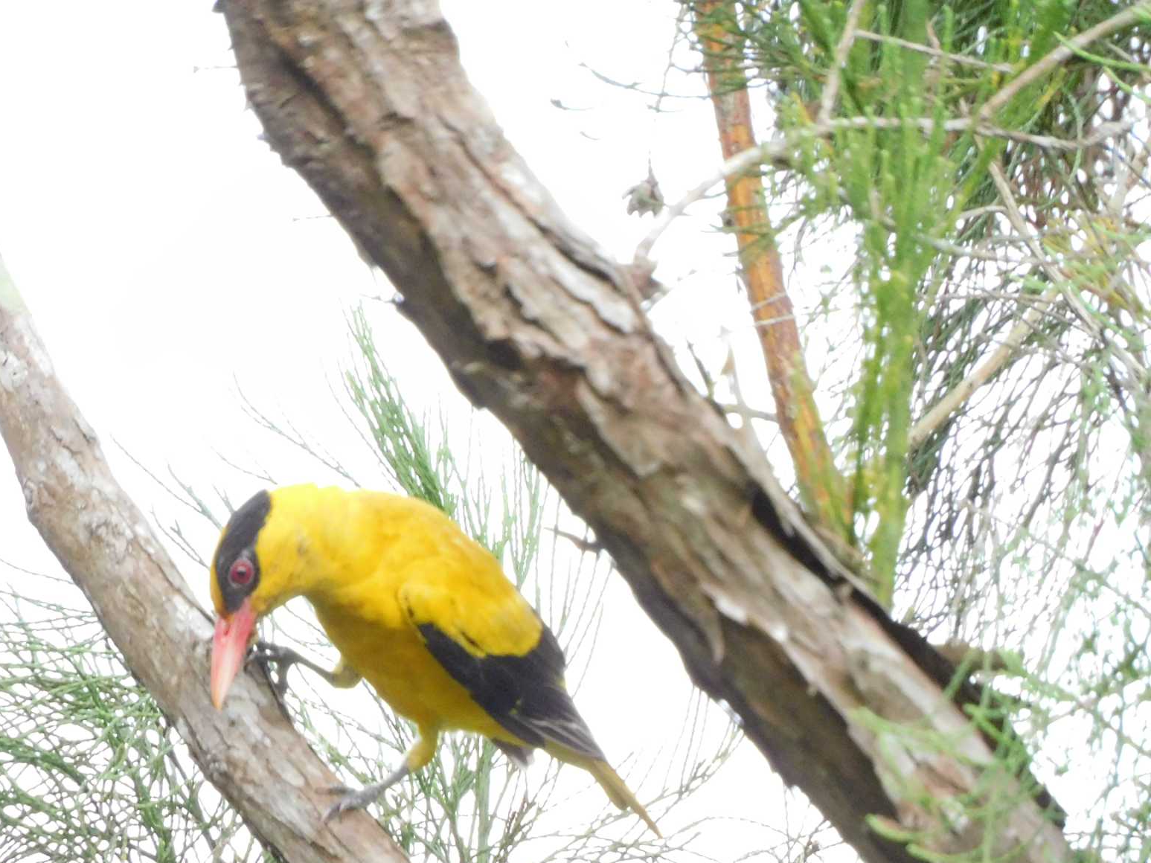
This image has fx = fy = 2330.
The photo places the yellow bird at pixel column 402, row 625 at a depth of 38.5 inches.
